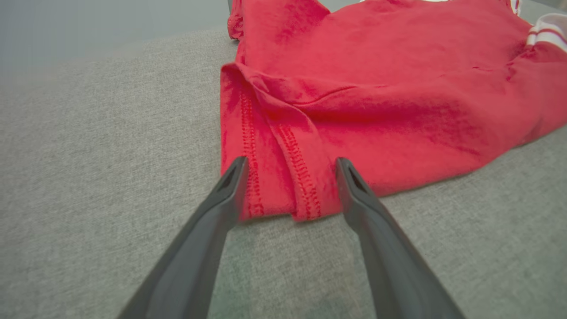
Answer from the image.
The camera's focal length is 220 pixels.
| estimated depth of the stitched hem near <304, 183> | 10 cm |
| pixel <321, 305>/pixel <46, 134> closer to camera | pixel <321, 305> |
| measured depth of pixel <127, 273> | 9 cm |
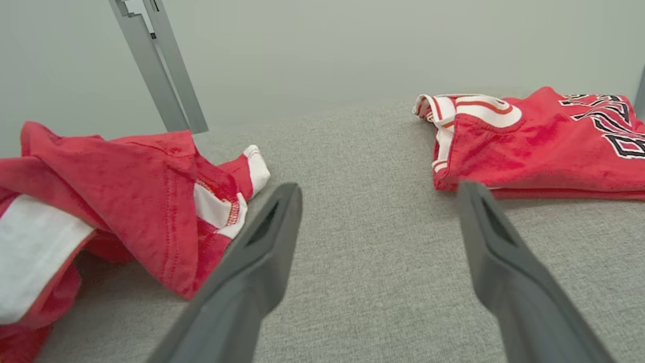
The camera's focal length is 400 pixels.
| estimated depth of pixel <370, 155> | 36 cm |
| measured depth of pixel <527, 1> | 69 cm |
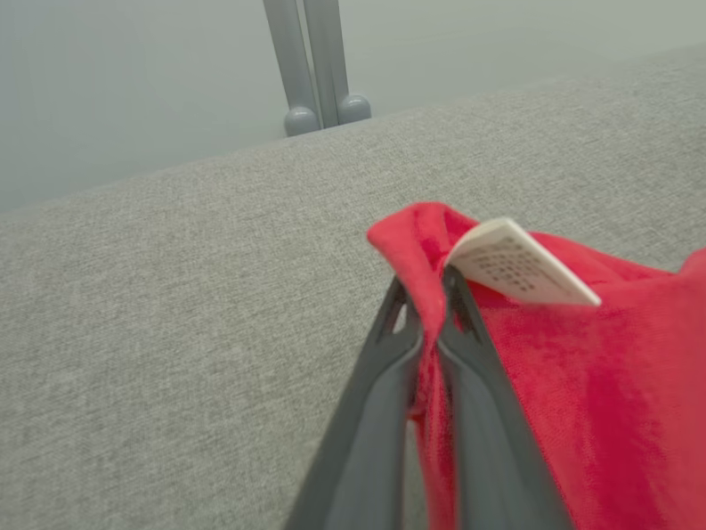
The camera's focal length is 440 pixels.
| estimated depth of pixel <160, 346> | 15 cm |
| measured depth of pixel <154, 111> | 49 cm |
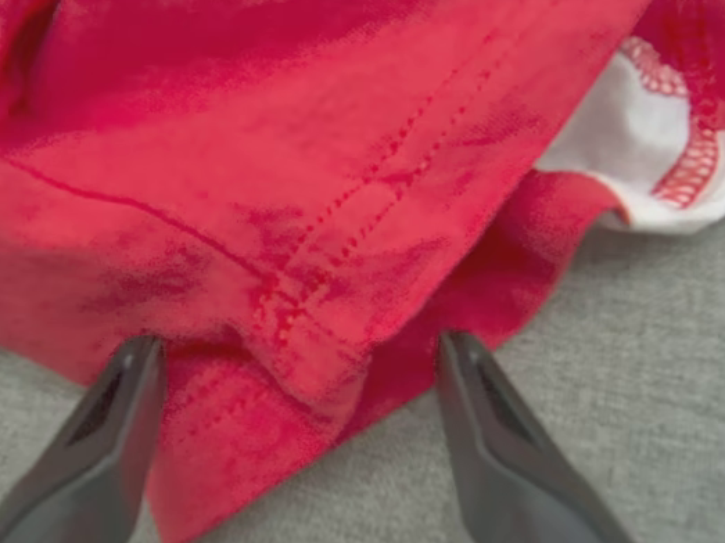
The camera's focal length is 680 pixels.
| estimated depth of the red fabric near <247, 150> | 10 cm |
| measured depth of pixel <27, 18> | 11 cm |
